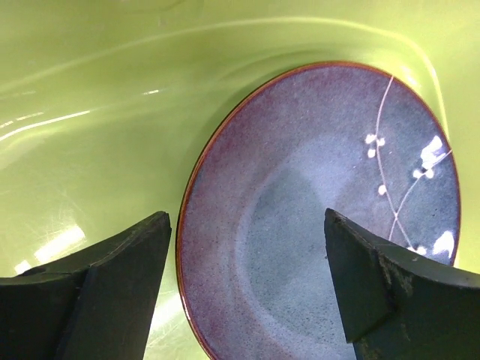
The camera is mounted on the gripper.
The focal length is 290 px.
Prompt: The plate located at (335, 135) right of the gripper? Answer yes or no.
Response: Yes

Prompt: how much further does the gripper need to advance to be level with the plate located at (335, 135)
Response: 2.4 in

